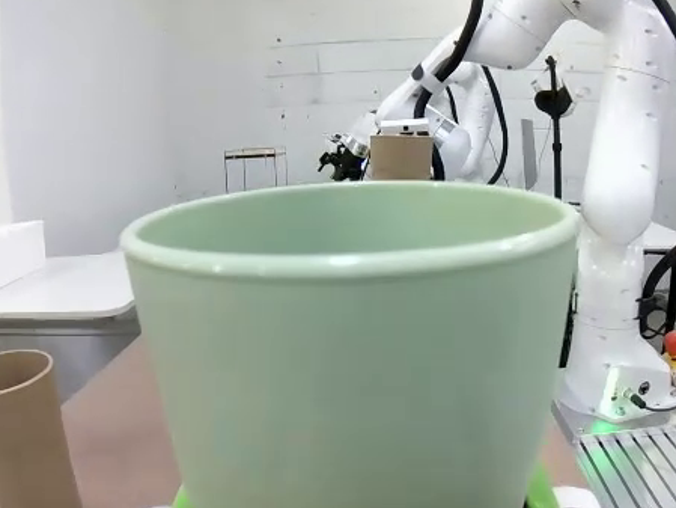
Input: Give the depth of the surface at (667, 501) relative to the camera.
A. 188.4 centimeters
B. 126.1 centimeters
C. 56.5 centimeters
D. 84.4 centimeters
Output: C.
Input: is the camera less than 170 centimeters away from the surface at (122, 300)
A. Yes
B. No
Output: A.
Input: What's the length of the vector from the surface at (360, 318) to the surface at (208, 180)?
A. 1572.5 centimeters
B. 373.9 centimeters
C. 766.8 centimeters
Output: B.
